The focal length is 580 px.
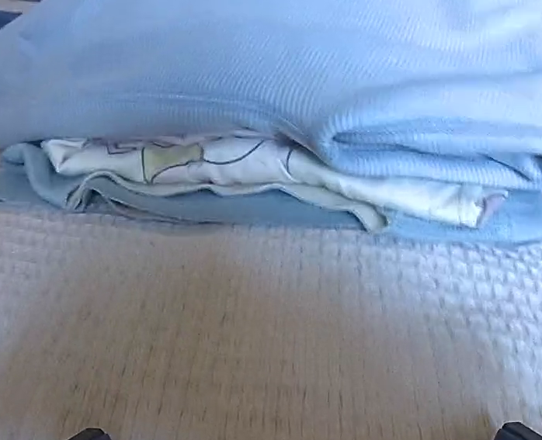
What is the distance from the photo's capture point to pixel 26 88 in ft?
0.957

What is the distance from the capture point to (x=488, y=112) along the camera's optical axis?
0.661ft

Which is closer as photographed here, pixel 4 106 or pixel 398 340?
pixel 398 340

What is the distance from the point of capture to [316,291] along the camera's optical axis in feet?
0.642

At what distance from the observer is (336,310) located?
18.7cm

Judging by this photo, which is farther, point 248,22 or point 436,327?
point 248,22

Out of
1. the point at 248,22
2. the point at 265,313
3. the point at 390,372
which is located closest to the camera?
the point at 390,372

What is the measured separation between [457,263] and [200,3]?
18.9cm

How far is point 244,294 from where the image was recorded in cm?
19.6

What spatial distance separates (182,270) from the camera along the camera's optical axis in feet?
0.688

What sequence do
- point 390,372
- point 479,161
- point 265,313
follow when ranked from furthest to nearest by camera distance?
point 479,161
point 265,313
point 390,372

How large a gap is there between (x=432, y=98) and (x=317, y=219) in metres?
0.065

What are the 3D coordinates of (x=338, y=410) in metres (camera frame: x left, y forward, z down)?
(-0.018, 0.151, 0.052)

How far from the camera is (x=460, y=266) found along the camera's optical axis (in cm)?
20.6

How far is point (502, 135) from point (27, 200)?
0.694 feet

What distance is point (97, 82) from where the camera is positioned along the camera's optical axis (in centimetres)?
26.5

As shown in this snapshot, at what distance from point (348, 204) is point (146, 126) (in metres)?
0.098

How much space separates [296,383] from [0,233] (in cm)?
15.9

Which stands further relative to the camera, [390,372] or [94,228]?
[94,228]

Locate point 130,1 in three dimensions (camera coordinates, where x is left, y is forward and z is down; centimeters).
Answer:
(7.9, 30.2, -12.3)

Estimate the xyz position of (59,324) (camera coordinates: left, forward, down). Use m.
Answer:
(0.073, 0.188, 0.034)

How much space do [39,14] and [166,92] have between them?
14.4 centimetres

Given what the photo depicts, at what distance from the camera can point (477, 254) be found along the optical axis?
213 millimetres
